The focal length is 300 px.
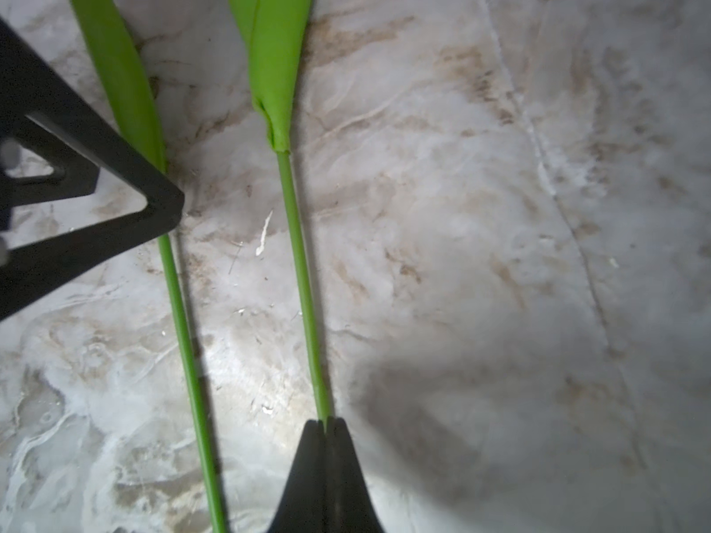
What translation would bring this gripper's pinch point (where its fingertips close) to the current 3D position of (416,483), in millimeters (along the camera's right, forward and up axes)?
(30, 13, -21)

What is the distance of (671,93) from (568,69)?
28 mm

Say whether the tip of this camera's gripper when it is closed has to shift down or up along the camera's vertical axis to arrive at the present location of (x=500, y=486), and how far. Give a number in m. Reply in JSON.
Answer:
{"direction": "down", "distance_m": 0.017}

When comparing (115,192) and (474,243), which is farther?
(115,192)

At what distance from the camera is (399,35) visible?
0.375 feet

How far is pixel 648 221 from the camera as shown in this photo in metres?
0.099

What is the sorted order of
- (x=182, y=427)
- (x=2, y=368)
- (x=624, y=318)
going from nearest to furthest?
(x=624, y=318), (x=182, y=427), (x=2, y=368)

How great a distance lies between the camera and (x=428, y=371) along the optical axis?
0.357 feet

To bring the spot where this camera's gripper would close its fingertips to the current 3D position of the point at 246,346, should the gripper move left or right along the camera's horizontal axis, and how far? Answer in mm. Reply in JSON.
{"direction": "left", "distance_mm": 37}

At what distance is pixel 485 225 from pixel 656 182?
4.8 centimetres

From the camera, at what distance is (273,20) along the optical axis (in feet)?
0.348

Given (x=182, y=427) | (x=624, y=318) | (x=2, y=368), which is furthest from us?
(x=2, y=368)

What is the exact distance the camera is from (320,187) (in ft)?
0.386

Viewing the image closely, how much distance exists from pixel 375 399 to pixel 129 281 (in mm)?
124

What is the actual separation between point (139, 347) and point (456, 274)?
5.57 inches

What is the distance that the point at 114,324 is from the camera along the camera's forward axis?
0.134m

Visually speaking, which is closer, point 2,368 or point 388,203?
point 388,203

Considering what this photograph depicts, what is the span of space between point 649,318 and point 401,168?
87mm

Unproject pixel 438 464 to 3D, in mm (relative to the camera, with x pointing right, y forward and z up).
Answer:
(28, 107, -64)

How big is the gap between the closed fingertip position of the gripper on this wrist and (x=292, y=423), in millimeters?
29

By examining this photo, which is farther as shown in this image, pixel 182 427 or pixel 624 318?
pixel 182 427

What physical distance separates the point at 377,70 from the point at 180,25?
3.90 inches

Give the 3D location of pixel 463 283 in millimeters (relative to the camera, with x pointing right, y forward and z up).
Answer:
(37, 108, -5)

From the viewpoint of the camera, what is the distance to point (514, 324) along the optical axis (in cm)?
10.5

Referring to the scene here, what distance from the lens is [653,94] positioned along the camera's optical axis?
0.100 metres

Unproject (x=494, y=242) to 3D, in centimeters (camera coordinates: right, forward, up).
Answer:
(4.7, 10.6, 0.8)

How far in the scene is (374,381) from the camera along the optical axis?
112 mm
